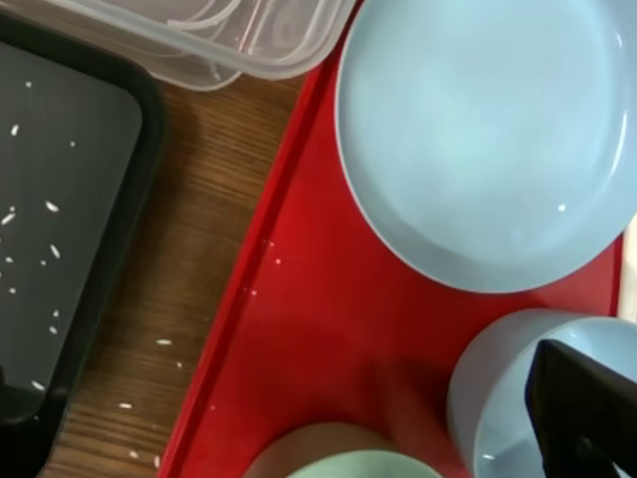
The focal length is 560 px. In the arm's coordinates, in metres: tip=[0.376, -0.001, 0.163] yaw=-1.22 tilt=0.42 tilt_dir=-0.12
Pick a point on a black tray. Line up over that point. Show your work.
Black tray: at (79, 160)
Where the gripper would land: (190, 213)
Gap right in the picture ≈ -0.049 m
Gap up in the picture ≈ 0.025 m
Picture right, in the arm's axes = (cos(yaw), sin(yaw)) = (cos(-1.22), sin(-1.22)) = (0.344, -0.939)
Picture up, in the arm's axes = (-sin(yaw), cos(yaw)) = (0.939, 0.344)
Move = gap right × picture right + gap up × picture up = -0.049 × (0.344, -0.939) + 0.025 × (0.939, 0.344) = (0.007, 0.055) m
Target = tip + move = (0.376, -0.001) + (0.007, 0.055) = (0.383, 0.054) m
Distance to move = √(0.007² + 0.055²) = 0.055 m
Lined up before the move (within 0.02 m)? 0.055 ≥ 0.02, so no
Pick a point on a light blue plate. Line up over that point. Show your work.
Light blue plate: at (506, 86)
Where the gripper would land: (190, 213)
Gap right in the picture ≈ 0.163 m
Gap up in the picture ≈ 0.063 m
Picture right, in the arm's axes = (cos(yaw), sin(yaw)) = (cos(-1.22), sin(-1.22)) = (0.344, -0.939)
Picture up, in the arm's axes = (-sin(yaw), cos(yaw)) = (0.939, 0.344)
Move = gap right × picture right + gap up × picture up = 0.163 × (0.344, -0.939) + 0.063 × (0.939, 0.344) = (0.115, -0.131) m
Target = tip + move = (0.376, -0.001) + (0.115, -0.131) = (0.491, -0.132) m
Distance to move = √(0.115² + (-0.131)²) = 0.174 m
Lined up before the move (within 0.02 m)? 0.174 ≥ 0.02, so no
